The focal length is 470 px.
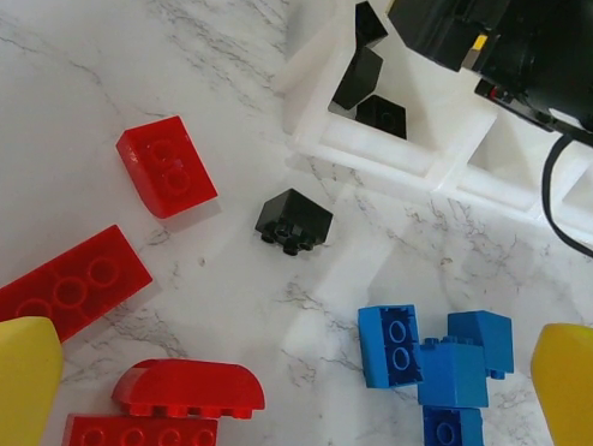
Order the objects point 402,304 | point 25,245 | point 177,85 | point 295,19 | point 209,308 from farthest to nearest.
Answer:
point 295,19, point 402,304, point 177,85, point 209,308, point 25,245

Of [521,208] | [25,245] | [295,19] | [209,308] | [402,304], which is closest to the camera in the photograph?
[25,245]

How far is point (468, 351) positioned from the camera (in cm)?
30.8

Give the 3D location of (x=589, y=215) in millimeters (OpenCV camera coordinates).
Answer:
(265, -7, 424)

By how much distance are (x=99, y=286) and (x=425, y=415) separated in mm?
226

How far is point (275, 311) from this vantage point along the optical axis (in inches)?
10.85

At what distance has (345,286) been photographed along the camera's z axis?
30.8 cm

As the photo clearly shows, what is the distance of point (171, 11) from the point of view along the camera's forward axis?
0.286m

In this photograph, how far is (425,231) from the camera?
0.365 metres

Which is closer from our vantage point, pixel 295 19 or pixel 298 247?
pixel 298 247

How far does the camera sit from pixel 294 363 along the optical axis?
0.275m

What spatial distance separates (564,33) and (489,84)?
41 mm

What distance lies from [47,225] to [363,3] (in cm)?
27.0

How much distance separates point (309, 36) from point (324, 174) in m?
0.091

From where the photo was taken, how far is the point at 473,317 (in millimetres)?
333

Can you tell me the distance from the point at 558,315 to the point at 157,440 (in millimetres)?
380

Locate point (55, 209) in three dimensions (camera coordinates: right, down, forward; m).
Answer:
(-0.116, -0.006, 0.223)

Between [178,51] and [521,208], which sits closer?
[178,51]

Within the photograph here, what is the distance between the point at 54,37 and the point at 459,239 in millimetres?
317

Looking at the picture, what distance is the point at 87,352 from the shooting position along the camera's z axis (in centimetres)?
21.7

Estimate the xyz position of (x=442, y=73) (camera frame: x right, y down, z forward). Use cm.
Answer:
(10.5, -10.7, 33.4)

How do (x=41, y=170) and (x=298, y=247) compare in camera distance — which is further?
(x=298, y=247)

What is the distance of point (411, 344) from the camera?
0.300 m
